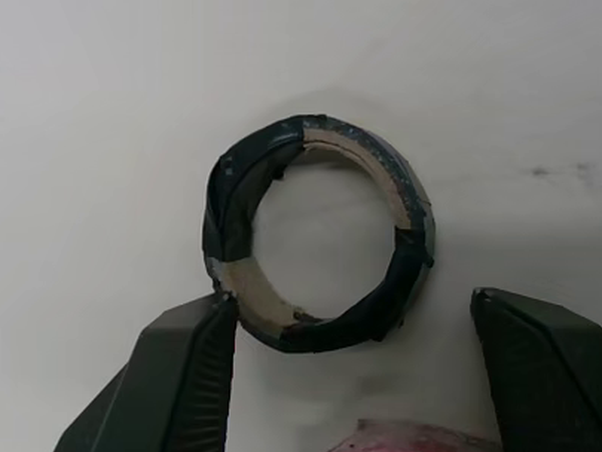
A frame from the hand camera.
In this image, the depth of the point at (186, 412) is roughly 66 millimeters.
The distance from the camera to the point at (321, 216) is 113 millimeters.
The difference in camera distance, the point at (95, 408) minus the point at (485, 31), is -32 millimeters.
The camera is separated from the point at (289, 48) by 115 millimeters.
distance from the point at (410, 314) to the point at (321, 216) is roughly 25 millimeters
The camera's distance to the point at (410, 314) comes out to 105 millimeters.
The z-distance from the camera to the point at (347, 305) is 111 millimeters.
